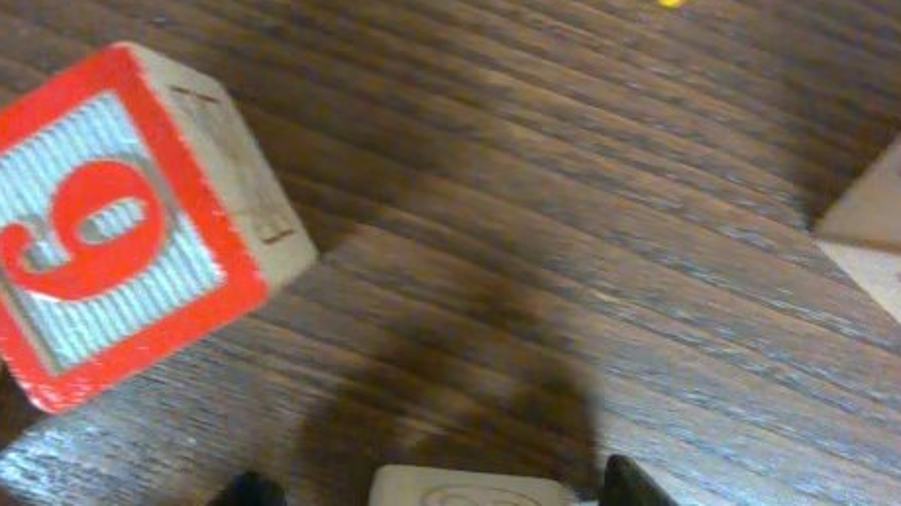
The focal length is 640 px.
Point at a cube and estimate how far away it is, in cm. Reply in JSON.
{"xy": [105, 216], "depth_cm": 6.5}
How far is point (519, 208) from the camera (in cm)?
9.4
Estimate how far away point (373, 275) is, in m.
0.096
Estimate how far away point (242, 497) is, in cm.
8.7
